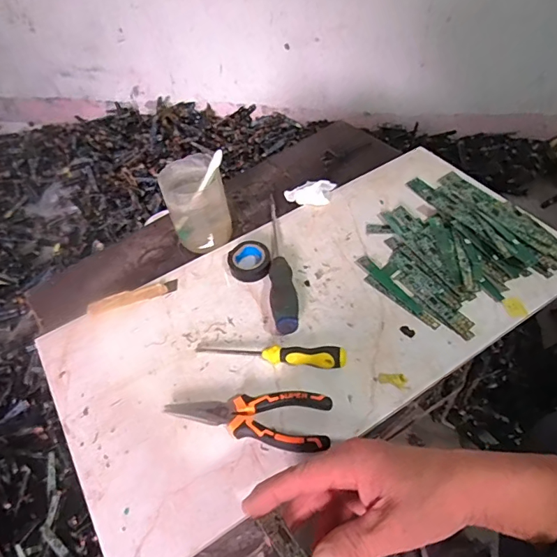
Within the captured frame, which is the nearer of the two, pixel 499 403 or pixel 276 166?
pixel 276 166

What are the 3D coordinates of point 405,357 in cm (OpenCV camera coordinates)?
(13.1, 8.2, 46.8)

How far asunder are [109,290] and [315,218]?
11.01 inches

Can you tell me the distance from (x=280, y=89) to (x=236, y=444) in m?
1.124

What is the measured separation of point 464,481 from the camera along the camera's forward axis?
29.2 cm

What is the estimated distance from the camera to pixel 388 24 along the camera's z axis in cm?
111.7

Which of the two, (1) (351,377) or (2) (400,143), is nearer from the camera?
(1) (351,377)

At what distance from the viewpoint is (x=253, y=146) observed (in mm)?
1353

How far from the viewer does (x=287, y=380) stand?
1.503ft

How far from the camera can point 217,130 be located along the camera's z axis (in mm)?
1374

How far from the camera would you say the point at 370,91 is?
4.061ft

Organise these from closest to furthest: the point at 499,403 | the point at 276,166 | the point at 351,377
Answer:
the point at 351,377, the point at 276,166, the point at 499,403

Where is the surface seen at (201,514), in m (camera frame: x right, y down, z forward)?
(-0.065, 0.199, 0.383)

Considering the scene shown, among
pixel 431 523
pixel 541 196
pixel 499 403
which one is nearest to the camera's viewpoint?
pixel 431 523

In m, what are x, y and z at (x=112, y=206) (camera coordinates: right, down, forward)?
(-0.461, -0.198, 1.256)

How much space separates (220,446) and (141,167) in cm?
106.9

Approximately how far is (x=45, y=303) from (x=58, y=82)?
46.23 inches

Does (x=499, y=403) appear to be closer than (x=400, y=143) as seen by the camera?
Yes

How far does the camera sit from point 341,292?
530 mm

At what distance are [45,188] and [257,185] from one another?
36.52 inches

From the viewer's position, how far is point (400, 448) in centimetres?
30.7

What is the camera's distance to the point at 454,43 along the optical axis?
1.110 metres

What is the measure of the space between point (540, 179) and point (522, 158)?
74 millimetres
